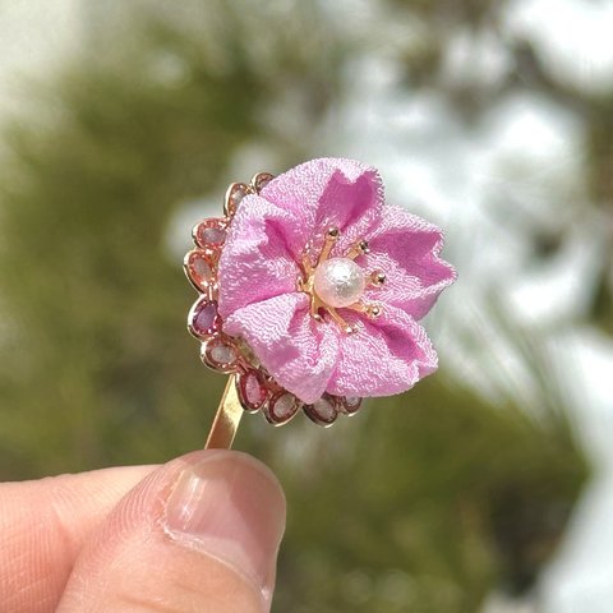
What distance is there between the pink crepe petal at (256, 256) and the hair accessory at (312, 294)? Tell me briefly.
approx 1.0 cm
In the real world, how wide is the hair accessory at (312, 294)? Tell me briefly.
roughly 3.2 cm
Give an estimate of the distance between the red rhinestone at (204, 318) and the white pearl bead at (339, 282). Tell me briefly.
approx 1.6 cm
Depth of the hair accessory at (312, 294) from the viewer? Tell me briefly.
The camera is 18.5 cm from the hair accessory at (312, 294).
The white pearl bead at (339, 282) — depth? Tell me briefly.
Somewhere near 18.2 cm.
